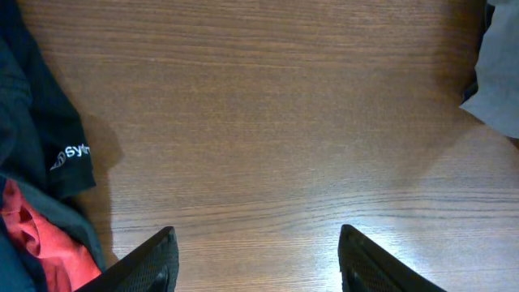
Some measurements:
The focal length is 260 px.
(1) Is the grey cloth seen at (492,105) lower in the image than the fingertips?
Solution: no
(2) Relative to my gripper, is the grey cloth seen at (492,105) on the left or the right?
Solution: right
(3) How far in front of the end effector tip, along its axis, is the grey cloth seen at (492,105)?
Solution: 18.5 cm
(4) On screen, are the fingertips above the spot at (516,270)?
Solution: yes
